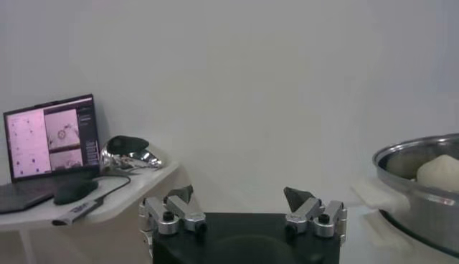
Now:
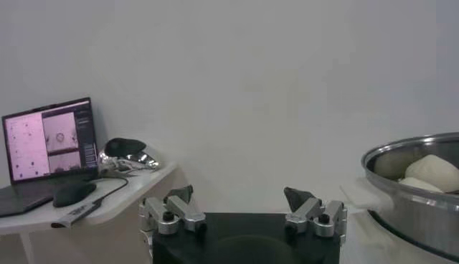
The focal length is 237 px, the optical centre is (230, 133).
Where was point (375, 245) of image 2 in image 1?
[388, 247]
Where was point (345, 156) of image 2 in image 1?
[351, 156]
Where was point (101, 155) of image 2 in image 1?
[103, 153]
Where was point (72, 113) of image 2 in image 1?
[74, 110]
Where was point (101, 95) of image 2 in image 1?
[103, 93]
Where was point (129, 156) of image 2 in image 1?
[131, 154]
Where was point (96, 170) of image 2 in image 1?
[98, 168]
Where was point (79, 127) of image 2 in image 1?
[82, 124]
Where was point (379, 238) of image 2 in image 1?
[392, 240]
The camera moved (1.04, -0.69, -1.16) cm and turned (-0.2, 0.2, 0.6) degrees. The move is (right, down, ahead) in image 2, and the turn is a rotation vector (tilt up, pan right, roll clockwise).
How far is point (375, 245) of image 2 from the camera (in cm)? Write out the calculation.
Match in image 1: (388, 247)
Lens distortion: small
Corrected for the turn = (388, 247) rotated by (0.2, -0.2, -0.6) degrees = (388, 244)
Parallax in x = 388 - 375 = 13 px
Pixels from centre = 388 - 230 = 158 px
Depth = (focal length * move right - pixels from centre * move ahead) / parallax = (237 * 1.04 - 158 * (-1.16)) / 13 = (246.48 - (-183.28)) / 13 = 429.76 / 13 = 33.1 cm
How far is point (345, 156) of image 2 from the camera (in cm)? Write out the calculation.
Match in image 1: (351, 156)
Lens distortion: small
Corrected for the turn = (351, 156) rotated by (0.2, -0.2, -0.6) degrees = (350, 154)
Parallax in x = 350 - 345 = 5 px, too small to triangulate
Estimated depth: about 68.0 cm
